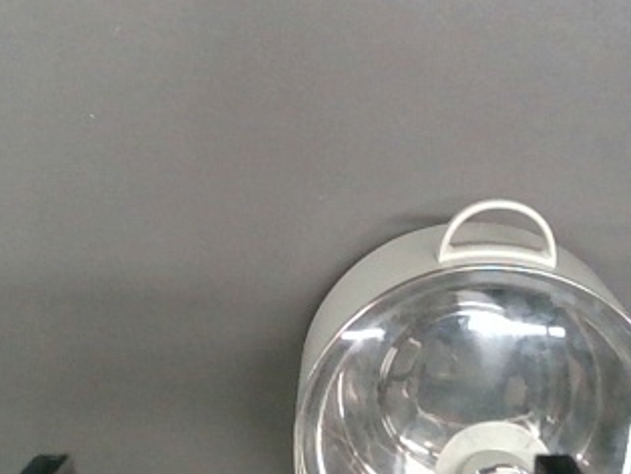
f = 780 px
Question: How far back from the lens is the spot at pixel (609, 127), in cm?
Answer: 56.4

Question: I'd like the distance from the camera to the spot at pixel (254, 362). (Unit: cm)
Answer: 61.4

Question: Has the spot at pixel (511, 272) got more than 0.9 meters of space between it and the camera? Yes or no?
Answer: No

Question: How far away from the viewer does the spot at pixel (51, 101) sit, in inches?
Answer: 22.8

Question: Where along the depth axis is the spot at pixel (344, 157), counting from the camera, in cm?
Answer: 57.8

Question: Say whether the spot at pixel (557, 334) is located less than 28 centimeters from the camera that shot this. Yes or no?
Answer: No

